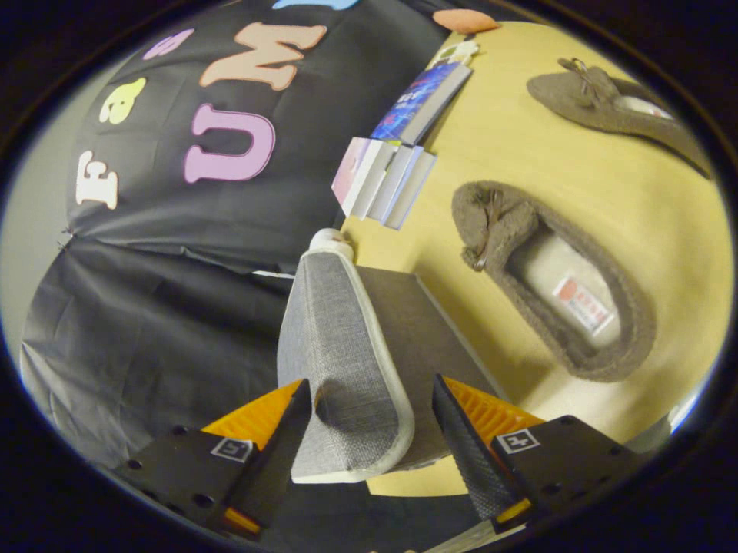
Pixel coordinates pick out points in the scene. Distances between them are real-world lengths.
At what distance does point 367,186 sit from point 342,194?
0.344 feet

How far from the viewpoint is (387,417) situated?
0.118 metres

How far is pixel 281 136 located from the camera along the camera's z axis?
0.665m

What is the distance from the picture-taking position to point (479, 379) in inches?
7.98

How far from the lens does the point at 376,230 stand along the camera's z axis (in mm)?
545

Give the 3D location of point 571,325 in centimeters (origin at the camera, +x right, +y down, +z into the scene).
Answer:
(16.4, 4.3, 15.1)

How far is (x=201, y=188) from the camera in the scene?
71.0 centimetres

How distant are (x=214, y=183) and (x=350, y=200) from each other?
62.8 cm

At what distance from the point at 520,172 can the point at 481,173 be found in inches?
2.53

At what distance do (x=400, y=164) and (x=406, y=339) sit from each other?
32.9 centimetres

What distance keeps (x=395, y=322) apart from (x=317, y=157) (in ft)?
2.465

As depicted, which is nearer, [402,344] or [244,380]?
[402,344]

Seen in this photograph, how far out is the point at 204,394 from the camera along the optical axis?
0.480 meters

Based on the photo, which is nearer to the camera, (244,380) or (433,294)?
(433,294)

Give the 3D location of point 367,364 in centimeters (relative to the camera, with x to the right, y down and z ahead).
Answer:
(-0.1, 6.3, 14.9)

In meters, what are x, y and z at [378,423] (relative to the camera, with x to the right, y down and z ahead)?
(0.005, 0.092, 0.115)

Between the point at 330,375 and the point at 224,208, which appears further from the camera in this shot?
the point at 224,208

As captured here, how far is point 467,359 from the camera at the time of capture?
227 millimetres

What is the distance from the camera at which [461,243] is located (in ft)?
0.993

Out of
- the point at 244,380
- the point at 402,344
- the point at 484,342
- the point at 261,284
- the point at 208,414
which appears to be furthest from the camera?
the point at 261,284

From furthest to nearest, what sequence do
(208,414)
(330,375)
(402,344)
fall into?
(208,414) → (402,344) → (330,375)

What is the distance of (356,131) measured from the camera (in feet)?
2.311

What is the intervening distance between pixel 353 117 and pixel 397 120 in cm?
38.1
